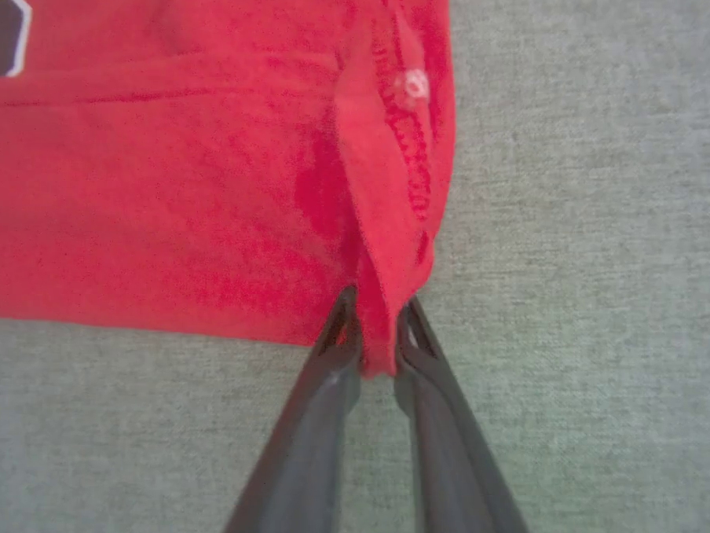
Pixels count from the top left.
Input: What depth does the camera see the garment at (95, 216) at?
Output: 114 millimetres
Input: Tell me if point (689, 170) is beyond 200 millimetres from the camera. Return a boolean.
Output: False
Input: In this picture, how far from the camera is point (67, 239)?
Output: 117 millimetres
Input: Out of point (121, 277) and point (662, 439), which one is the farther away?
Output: Point (121, 277)
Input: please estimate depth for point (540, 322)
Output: 97 millimetres
